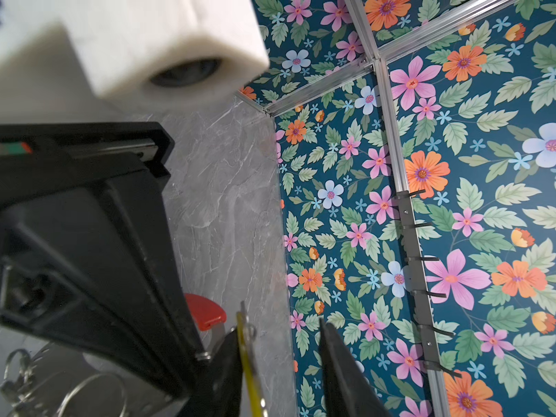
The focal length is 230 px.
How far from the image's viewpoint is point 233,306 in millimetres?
584

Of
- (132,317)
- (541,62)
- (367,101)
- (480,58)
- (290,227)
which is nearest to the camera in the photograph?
(132,317)

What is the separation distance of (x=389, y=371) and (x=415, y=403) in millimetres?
77

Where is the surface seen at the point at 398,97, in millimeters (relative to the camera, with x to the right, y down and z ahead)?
(347, -302, 663)

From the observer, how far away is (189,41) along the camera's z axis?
0.039 metres

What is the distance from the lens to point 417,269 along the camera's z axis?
22.93 inches

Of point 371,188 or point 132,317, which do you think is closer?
point 132,317

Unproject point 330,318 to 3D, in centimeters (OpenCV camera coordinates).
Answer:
(16.4, 31.5, 73.0)

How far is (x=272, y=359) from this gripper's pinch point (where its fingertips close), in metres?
0.678

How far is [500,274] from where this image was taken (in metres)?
0.506

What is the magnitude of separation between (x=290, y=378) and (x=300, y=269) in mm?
304

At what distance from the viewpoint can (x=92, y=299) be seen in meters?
0.072

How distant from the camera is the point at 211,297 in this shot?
0.536m

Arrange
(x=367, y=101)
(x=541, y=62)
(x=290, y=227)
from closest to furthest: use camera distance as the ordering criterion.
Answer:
(x=541, y=62) → (x=367, y=101) → (x=290, y=227)

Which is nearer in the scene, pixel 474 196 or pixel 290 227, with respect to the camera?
pixel 474 196

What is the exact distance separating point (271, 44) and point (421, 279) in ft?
2.309

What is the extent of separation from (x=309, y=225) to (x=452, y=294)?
411mm

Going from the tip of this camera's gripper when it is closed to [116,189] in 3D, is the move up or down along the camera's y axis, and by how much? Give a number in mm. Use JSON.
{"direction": "up", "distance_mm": 54}

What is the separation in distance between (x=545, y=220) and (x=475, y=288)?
189 millimetres

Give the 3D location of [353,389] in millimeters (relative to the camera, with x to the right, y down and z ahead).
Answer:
(20, 45, 64)

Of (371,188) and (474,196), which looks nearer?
(474,196)

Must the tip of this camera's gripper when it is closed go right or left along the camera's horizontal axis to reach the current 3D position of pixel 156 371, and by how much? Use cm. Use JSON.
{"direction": "left", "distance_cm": 4.4}

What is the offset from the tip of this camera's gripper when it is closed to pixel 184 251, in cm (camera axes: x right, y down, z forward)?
(-19.6, 3.6, 40.2)

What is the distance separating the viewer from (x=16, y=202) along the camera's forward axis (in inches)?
2.46

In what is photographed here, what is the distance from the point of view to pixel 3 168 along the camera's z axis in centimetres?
6.4

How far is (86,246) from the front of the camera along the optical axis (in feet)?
0.234

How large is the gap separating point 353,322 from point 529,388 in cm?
36.4
